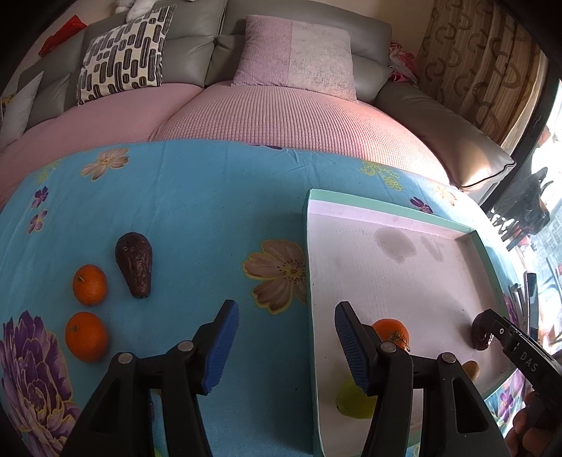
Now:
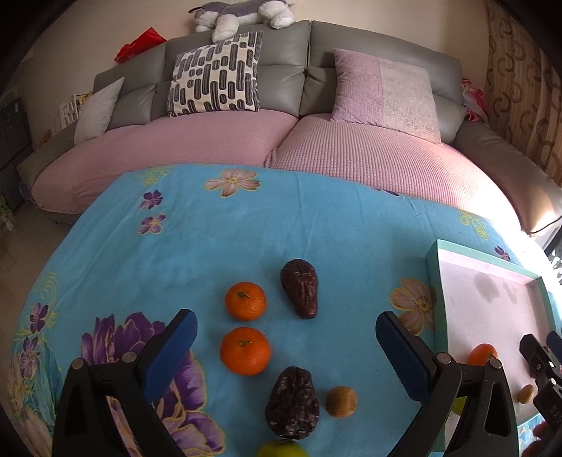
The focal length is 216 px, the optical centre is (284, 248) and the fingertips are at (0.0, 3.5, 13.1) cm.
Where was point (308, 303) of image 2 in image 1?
[136, 280]
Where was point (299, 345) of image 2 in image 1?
[135, 328]
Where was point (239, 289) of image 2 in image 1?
[78, 273]
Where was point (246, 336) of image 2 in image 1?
[78, 321]
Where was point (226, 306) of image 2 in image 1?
[73, 292]
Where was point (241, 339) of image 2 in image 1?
[74, 324]
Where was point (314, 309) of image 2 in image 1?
[144, 287]
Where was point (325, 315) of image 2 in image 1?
[161, 292]
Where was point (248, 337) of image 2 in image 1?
[78, 321]
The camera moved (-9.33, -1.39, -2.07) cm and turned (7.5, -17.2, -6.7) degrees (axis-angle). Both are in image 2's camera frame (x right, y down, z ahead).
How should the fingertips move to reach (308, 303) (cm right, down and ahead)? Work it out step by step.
Same point in image 1: (136, 280)
Lens distortion: too large to triangulate
Estimated depth ~ 18.2 cm
Right of the camera ~ 2.0 cm
Down from the camera ~ 4.8 cm
Offset = (right, down, depth) - fingertips = (2.0, 4.8, 18.2) - (0.0, 3.5, 13.1) = (2.0, 1.3, 5.1) cm
Between the fingers? no
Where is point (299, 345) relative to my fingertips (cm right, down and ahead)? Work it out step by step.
Same point in image 1: (135, 328)
Lens distortion: too large to triangulate
Estimated depth ~ 16.9 cm
Right of the camera ~ 1.2 cm
Down from the camera ~ 8.2 cm
Offset = (right, down, depth) - fingertips = (1.2, 8.2, 16.9) - (0.0, 3.5, 13.1) = (1.2, 4.7, 3.8) cm
Between the fingers? no
